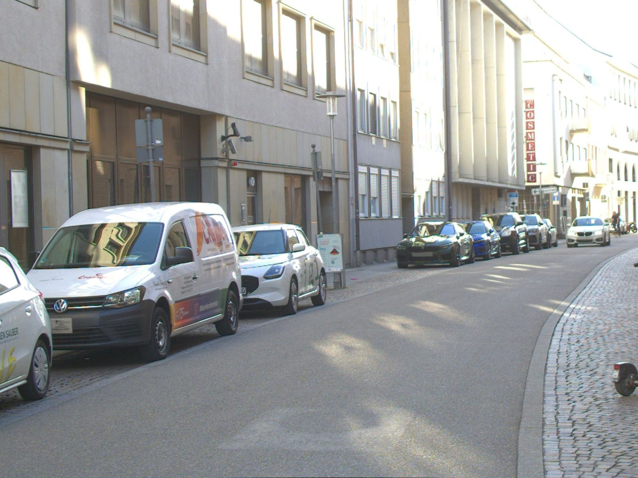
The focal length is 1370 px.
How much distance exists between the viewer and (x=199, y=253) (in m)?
16.0

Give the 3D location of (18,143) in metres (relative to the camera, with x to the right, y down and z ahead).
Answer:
(-4.47, -1.41, 20.32)

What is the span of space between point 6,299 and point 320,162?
26.1 meters

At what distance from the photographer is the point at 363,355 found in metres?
14.8

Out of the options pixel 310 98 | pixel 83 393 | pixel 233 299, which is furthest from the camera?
pixel 310 98

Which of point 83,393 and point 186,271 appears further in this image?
point 186,271

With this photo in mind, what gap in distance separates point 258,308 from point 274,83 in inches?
520

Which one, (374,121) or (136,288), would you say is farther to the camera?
(374,121)

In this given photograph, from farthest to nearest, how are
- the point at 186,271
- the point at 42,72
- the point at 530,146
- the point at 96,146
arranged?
the point at 530,146 → the point at 96,146 → the point at 42,72 → the point at 186,271

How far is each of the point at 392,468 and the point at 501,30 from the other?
61755 mm

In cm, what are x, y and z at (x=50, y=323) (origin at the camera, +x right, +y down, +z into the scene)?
(-242, 76, 1232)

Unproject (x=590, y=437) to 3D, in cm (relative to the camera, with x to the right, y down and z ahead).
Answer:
(191, 139, 958)

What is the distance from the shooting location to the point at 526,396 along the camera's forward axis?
1156 cm

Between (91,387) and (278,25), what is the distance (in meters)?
22.1

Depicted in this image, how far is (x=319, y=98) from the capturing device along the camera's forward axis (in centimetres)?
3750

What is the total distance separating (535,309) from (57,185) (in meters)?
7.75

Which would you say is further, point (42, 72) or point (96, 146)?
point (96, 146)

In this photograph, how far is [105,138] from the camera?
24.7 metres

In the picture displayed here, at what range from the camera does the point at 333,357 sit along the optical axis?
14.7 metres

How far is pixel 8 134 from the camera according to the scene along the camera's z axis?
19.6 meters

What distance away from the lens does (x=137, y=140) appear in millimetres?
26145

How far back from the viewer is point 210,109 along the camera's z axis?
2921cm

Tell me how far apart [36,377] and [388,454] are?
421cm
